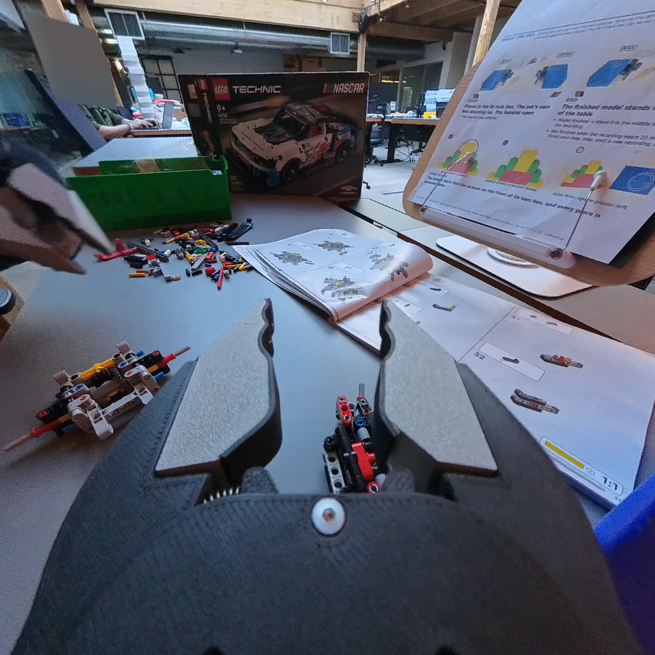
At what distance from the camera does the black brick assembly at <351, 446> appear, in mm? About 171 millimeters.
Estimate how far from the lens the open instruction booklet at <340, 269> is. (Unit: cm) Close to 40.5 centimeters.
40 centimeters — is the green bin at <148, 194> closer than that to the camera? no
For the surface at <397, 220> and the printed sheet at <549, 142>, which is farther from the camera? The surface at <397, 220> is the farther one.
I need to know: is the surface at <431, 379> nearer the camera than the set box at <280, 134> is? yes
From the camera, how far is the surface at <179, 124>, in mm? About 2544 millimeters.
